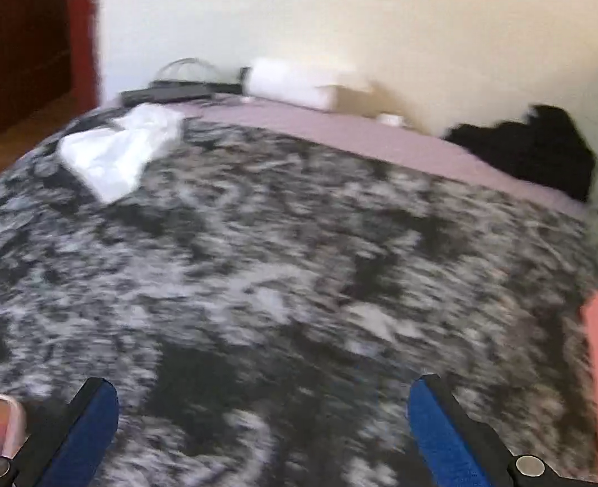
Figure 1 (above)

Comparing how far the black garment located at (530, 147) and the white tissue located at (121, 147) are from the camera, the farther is the black garment.
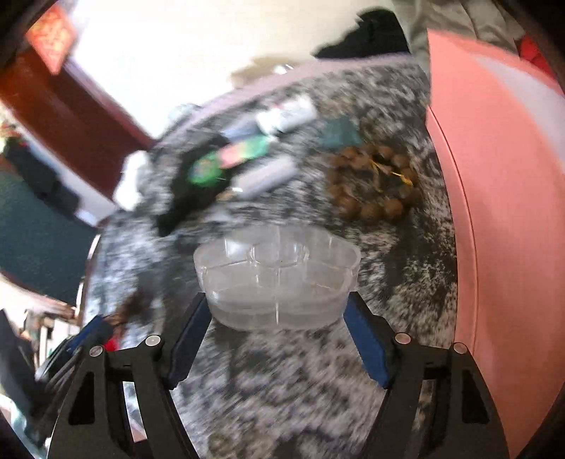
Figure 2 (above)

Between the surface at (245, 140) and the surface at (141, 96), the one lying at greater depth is the surface at (141, 96).
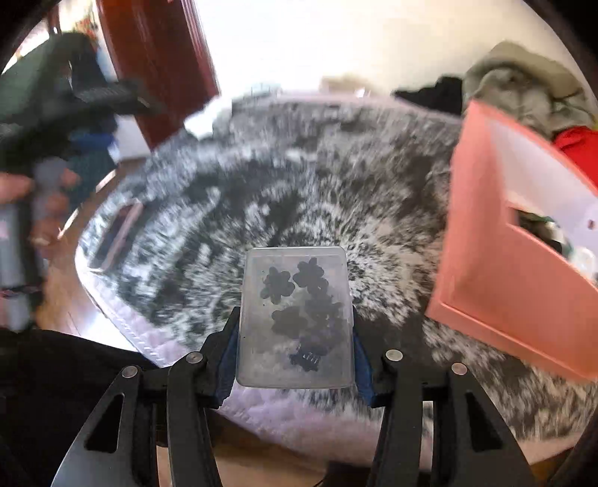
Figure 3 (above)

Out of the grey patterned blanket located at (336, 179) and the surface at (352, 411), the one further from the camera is the grey patterned blanket located at (336, 179).
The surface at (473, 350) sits 21.1 cm from the camera.
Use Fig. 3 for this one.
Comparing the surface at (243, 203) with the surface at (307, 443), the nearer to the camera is the surface at (307, 443).
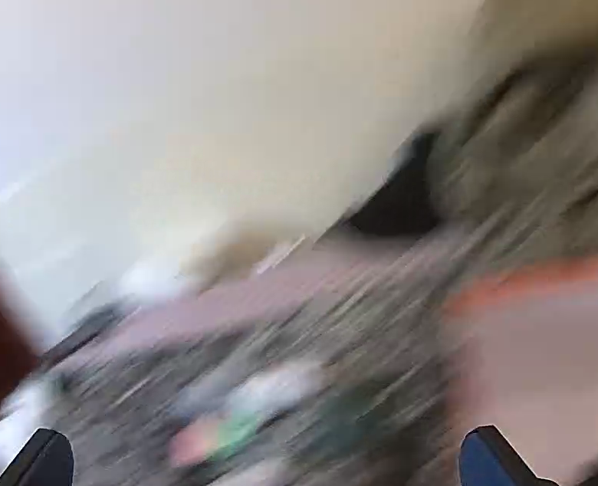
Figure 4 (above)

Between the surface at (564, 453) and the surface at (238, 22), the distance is 68.6 cm.
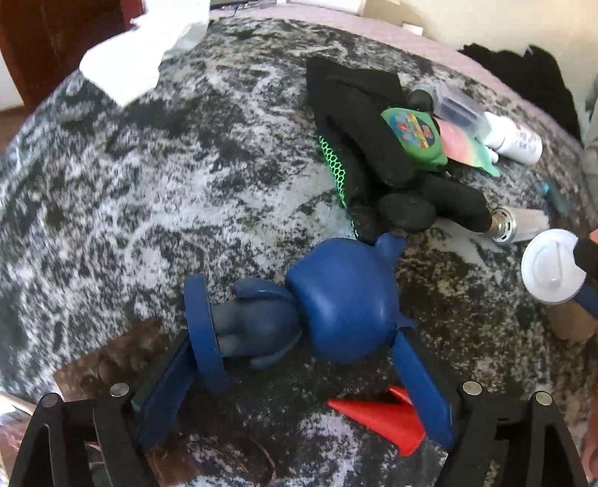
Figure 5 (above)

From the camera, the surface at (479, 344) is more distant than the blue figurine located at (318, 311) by 4.2 cm.
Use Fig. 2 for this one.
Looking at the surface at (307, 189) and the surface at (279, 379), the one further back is the surface at (307, 189).
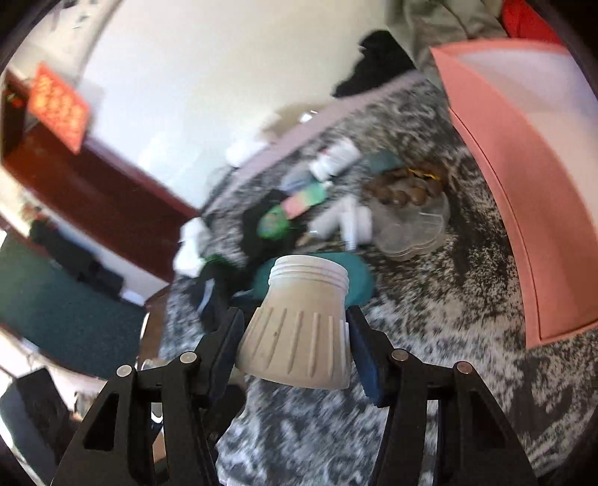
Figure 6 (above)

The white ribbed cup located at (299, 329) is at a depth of 8.8 cm.
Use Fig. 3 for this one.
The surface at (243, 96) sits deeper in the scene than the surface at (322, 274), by 54.3 cm.
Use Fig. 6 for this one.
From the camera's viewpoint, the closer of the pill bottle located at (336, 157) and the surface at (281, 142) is the pill bottle located at (336, 157).
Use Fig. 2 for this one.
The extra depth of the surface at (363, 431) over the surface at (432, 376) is 9.9 cm.
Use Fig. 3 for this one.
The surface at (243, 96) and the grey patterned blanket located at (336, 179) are 49.3 cm apart.
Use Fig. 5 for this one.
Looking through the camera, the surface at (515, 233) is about 15.6 cm away.
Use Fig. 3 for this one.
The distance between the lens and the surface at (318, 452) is 18.0 cm.
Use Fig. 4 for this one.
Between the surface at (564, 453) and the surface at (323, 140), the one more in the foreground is the surface at (564, 453).
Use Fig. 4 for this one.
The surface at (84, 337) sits 88.4 cm from the camera.
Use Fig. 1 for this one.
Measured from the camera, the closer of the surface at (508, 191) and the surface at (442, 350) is the surface at (442, 350).
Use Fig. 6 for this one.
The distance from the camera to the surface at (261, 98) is 70.2 cm.
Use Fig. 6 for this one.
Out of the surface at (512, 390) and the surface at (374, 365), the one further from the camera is the surface at (512, 390).
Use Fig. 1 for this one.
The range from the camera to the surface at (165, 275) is 33.9 cm.
